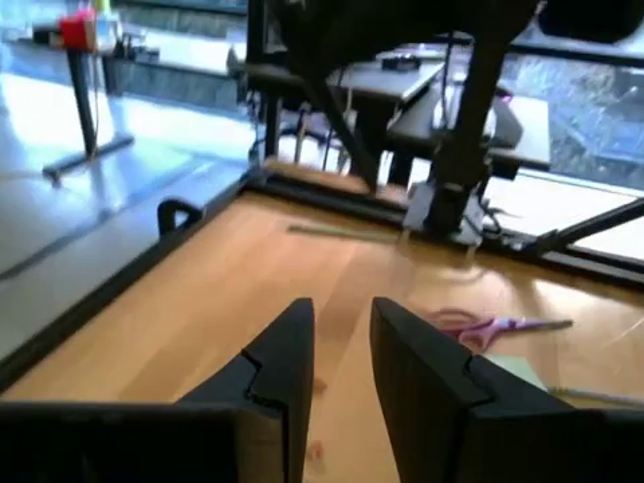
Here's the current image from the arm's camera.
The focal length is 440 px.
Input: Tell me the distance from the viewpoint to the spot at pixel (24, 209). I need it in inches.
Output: about 89 in
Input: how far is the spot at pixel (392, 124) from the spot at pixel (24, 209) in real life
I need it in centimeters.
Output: about 216 cm
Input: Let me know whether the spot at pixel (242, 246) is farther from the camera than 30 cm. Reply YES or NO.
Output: YES
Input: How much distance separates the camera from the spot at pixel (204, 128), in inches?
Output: about 141 in
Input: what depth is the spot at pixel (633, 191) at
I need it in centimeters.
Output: about 317 cm
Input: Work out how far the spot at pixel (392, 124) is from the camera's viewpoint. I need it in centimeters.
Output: about 103 cm
